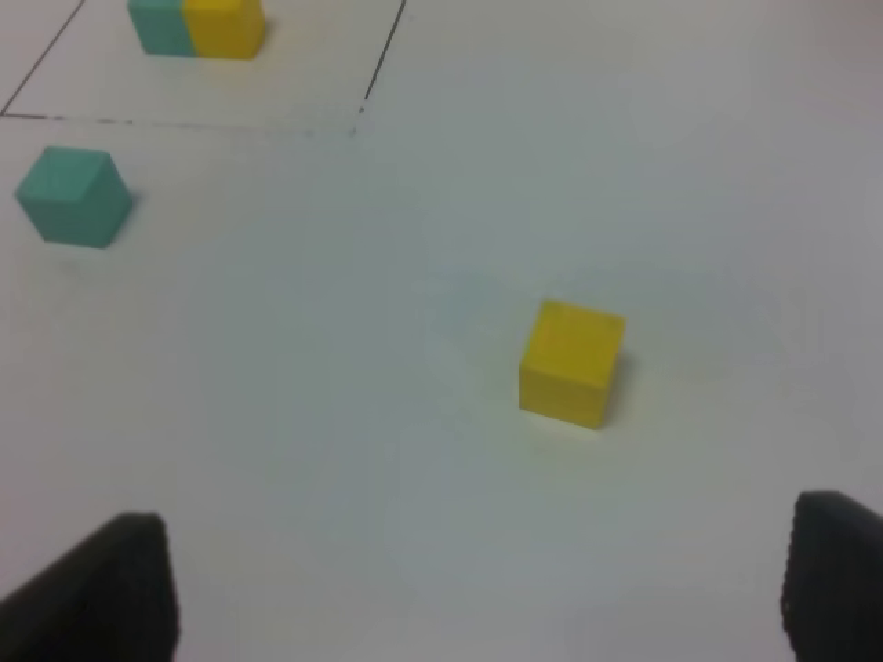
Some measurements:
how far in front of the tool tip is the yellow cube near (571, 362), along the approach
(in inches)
9.3
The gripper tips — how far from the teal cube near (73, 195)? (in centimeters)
40.4
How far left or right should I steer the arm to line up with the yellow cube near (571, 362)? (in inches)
right by 2.4
